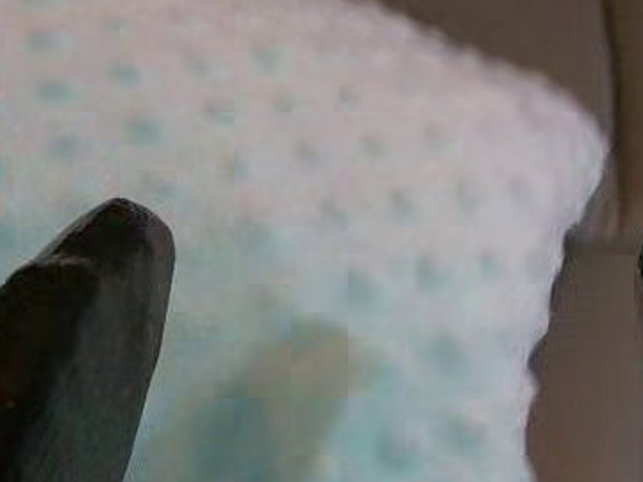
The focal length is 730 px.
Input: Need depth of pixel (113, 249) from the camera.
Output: The depth is 9 centimeters.
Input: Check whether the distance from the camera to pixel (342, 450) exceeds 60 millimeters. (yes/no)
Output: Yes
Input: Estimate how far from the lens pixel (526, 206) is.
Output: Depth: 20 centimeters.
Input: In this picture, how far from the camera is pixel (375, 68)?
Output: That's 21 centimeters.
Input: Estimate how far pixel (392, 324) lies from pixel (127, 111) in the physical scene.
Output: Around 8 centimeters.
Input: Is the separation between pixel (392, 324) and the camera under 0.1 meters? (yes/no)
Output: No
